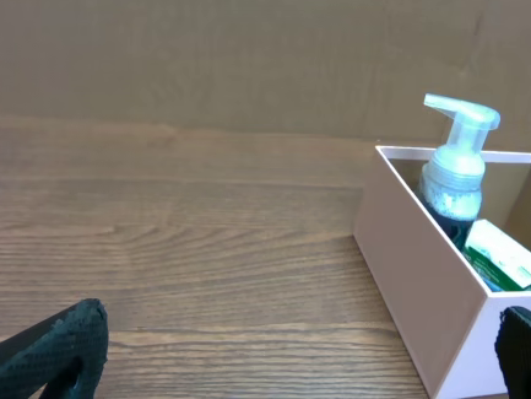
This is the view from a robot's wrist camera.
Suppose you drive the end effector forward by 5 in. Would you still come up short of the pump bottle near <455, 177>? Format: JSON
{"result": true}
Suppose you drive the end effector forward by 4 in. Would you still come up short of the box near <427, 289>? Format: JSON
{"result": true}
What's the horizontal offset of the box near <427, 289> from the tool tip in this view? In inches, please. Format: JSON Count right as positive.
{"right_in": 3.3}
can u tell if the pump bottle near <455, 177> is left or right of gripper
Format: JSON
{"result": "right"}
